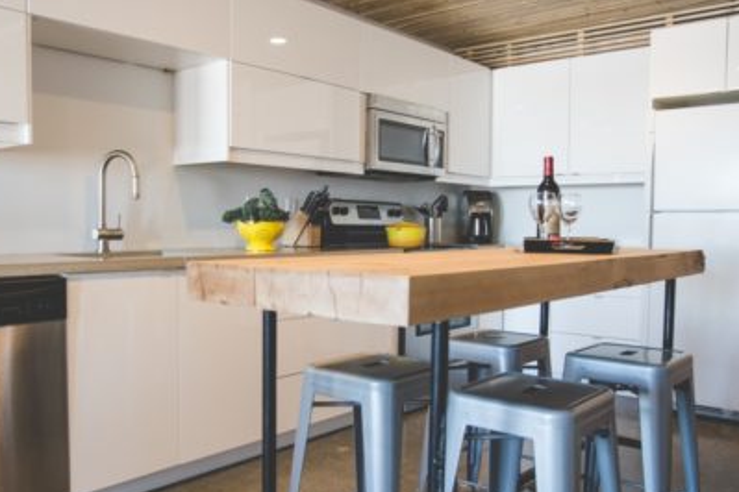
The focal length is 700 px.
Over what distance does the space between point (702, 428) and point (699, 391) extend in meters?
0.22

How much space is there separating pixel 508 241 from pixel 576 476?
3.61m

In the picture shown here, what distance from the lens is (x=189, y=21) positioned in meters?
2.88

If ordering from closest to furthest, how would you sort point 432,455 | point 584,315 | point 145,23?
point 432,455, point 145,23, point 584,315

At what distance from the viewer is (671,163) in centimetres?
397

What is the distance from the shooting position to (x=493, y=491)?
1.90 metres

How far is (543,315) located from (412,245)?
153 centimetres

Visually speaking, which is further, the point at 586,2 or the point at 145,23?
the point at 586,2

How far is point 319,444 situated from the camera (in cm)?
329

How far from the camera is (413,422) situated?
146 inches

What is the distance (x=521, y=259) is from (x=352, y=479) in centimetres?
154

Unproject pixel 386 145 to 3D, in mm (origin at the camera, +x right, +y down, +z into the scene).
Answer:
(88, -558, 3960)

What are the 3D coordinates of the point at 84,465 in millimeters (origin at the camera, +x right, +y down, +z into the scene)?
(-976, 750, 2318)

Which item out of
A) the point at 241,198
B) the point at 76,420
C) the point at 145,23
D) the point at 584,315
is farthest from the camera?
the point at 584,315

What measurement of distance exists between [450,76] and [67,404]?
3114 millimetres

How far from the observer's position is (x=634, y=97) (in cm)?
430

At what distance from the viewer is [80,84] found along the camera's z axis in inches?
115

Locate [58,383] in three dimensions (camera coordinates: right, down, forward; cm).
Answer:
(-102, 45, 223)

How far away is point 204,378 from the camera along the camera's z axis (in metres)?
2.73

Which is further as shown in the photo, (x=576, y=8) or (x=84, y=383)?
(x=576, y=8)

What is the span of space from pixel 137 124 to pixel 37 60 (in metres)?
0.52

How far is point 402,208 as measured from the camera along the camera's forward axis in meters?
4.57

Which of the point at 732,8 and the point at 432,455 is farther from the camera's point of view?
the point at 732,8
